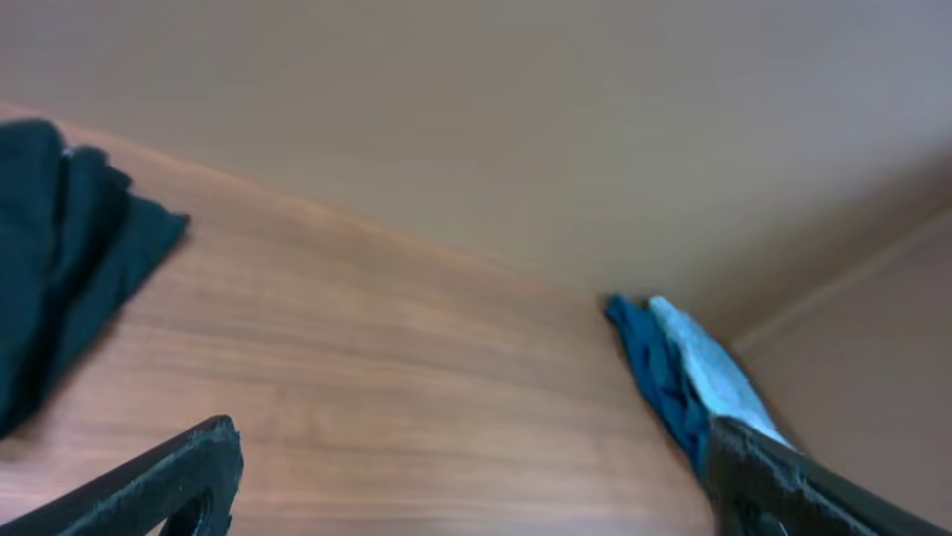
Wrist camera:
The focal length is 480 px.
side-to-side offset of the black garment at <87, 237> from fingertips
A. 290 mm to the left
B. 290 mm to the right
A.
Depth of the black garment at <87, 237> from the viewer?
A. 152 mm
B. 355 mm
C. 232 mm
B.
